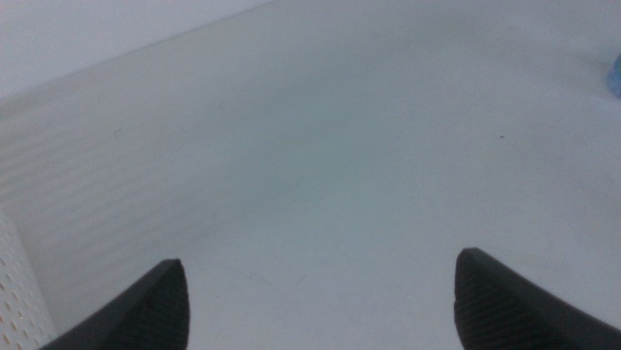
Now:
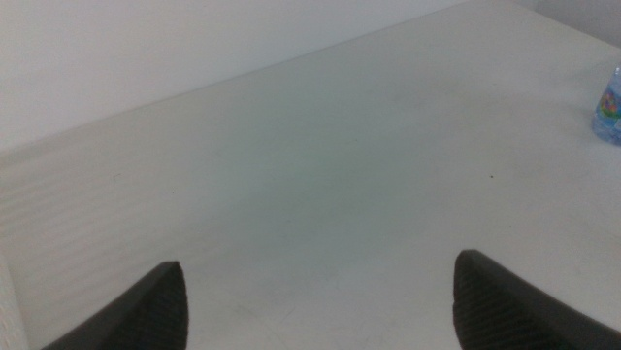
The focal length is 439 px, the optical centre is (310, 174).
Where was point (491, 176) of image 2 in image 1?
[501, 136]
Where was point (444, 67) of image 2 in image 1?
[457, 7]
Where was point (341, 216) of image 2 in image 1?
[349, 179]
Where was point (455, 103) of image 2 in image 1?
[467, 51]
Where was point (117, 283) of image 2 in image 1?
[130, 249]
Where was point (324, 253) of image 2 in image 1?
[333, 218]
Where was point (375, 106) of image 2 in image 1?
[384, 53]
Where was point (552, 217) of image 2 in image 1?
[560, 182]
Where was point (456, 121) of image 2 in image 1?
[468, 72]
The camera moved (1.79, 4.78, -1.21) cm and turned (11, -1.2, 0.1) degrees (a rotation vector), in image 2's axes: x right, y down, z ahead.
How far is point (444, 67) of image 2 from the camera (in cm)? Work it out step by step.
Same point in image 1: (457, 7)
Lens distortion: small
Corrected for the turn = (457, 7) rotated by (-11, 1.2, -0.1) degrees = (459, 97)
Parallax in y = 97 − 67 = 30 px
Pixels from centre = 97 − 174 = -77 px
Depth = (focal length × move down − pixels from centre × move ahead) ÷ parallax = (439 × 4.78 − (-77) × (-1.21)) ÷ 30 = (2098.42 − 93.17) ÷ 30 = 2005.25 ÷ 30 = 66.8 cm
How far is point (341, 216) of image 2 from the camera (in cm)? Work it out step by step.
Same point in image 1: (349, 179)
Lens distortion: small
Corrected for the turn = (349, 179) rotated by (-11, 1.2, -0.1) degrees = (359, 265)
Parallax in y = 265 − 216 = 49 px
Pixels from centre = 265 − 174 = 91 px
Depth = (focal length × move down − pixels from centre × move ahead) ÷ parallax = (439 × 4.78 − 91 × (-1.21)) ÷ 49 = (2098.42 − (-110.11)) ÷ 49 = 2208.53 ÷ 49 = 45.1 cm
